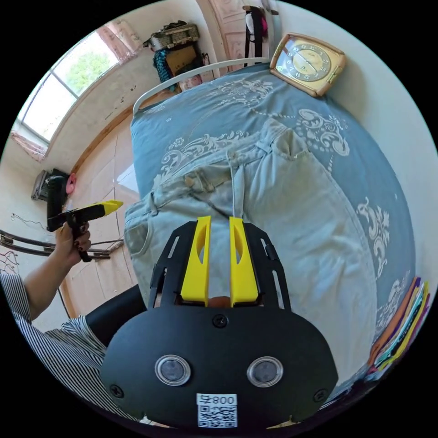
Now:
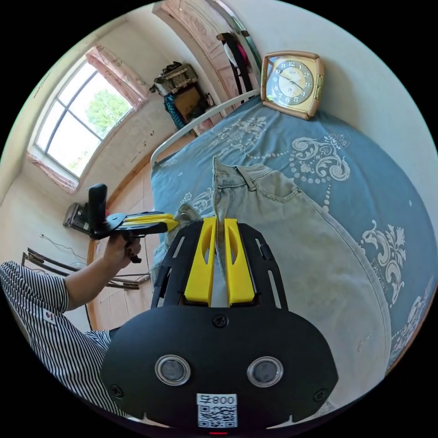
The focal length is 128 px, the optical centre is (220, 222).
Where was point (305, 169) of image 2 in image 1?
[310, 135]
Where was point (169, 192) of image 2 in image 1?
[154, 137]
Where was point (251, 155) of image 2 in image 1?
[256, 110]
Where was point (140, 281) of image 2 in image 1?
[111, 250]
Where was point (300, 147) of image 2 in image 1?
[307, 117]
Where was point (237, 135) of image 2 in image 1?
[240, 91]
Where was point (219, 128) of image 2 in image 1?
[220, 82]
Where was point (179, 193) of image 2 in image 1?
[167, 138]
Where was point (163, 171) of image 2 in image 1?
[147, 117]
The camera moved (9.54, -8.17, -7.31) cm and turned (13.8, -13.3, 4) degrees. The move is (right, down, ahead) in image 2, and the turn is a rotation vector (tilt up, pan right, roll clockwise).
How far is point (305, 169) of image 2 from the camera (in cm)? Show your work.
In image 1: (310, 135)
Lens distortion: too large to triangulate
Depth by eye ~ 45.3 cm
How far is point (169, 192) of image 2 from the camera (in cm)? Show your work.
In image 1: (154, 137)
Lens distortion: too large to triangulate
Depth by eye ~ 75.1 cm
